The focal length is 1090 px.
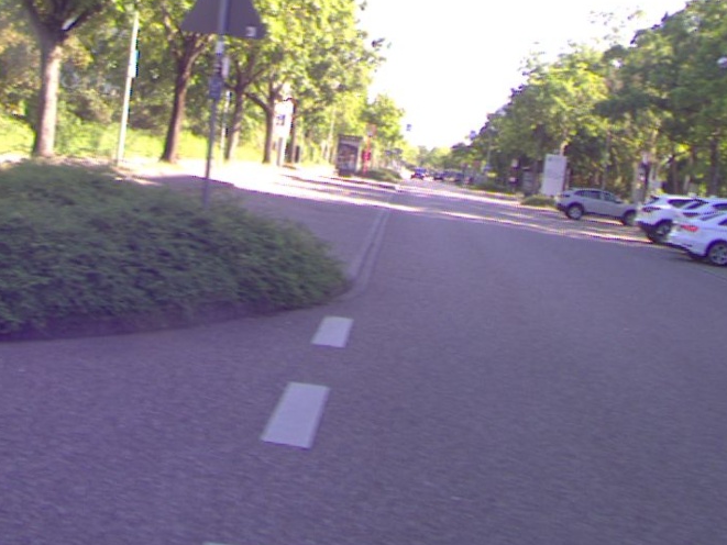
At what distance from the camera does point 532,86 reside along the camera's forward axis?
230 feet

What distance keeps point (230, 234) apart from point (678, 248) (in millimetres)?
21561

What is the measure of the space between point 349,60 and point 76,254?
3827 cm

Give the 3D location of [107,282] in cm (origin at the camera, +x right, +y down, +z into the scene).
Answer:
(-193, 8, 798)

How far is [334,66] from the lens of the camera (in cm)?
5241

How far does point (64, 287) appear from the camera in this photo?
7740 mm

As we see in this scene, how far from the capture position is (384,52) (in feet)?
152

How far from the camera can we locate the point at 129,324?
818 cm

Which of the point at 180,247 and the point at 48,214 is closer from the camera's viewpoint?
the point at 48,214

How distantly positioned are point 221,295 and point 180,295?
502 mm

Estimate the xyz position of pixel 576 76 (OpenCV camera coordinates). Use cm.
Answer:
(1322, -1199, 6927)

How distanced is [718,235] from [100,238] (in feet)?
73.9

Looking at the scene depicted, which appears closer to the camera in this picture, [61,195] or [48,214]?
[48,214]

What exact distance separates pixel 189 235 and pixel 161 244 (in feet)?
1.79

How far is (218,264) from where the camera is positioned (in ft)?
30.8

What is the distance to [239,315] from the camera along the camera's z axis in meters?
9.39

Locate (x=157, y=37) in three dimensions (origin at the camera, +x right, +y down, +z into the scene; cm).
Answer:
(-729, -796, 3712)

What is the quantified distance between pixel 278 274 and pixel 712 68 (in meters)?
43.2

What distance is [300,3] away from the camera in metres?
33.2

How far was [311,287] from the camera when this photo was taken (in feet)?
34.7
